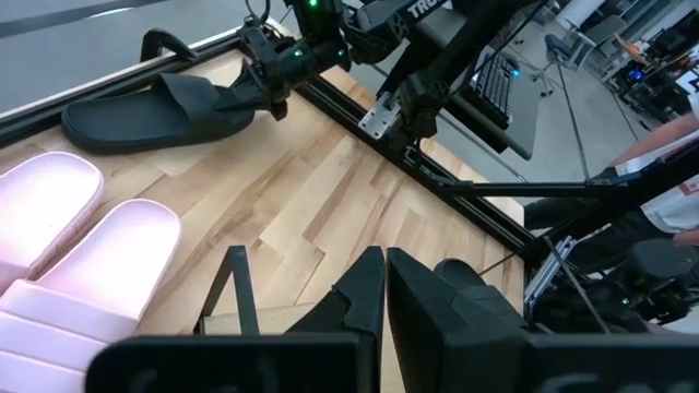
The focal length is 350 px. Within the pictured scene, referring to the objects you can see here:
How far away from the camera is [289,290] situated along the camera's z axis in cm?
45.0

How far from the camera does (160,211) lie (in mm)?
391

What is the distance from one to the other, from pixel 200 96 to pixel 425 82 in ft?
1.16

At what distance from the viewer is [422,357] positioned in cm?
6.9

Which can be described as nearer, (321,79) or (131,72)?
(131,72)

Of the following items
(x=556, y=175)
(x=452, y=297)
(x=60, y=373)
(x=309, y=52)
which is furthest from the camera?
(x=556, y=175)

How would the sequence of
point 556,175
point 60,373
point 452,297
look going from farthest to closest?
point 556,175, point 60,373, point 452,297

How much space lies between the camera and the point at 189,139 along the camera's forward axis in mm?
489

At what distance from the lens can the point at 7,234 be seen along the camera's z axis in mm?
317

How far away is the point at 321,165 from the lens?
2.004 ft

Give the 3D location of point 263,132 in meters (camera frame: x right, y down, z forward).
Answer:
(-0.148, -0.112, 0.589)

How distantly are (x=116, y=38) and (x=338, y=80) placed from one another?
4.970ft

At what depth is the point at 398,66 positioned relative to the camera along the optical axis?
95.1 cm

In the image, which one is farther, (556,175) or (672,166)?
(556,175)

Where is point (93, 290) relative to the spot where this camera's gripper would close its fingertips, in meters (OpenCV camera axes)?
(-0.250, 0.066, 0.214)

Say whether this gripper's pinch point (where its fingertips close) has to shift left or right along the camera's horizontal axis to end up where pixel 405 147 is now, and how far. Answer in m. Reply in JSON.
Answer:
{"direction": "right", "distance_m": 0.095}

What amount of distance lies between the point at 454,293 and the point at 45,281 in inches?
14.96

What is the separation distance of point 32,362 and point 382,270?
31.8 cm

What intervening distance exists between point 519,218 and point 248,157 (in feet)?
2.01

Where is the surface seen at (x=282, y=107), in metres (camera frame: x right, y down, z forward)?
(-0.112, -0.147, 0.564)

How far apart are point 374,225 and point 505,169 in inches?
90.71

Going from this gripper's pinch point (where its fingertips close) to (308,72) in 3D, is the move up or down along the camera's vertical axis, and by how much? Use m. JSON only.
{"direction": "up", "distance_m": 0.199}

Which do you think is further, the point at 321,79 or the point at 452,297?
the point at 321,79

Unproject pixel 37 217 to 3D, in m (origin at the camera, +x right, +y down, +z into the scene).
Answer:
(-0.303, 0.017, 0.336)

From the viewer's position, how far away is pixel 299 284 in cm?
46.2

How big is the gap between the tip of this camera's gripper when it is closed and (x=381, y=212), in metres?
0.51

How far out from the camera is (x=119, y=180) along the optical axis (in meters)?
0.42
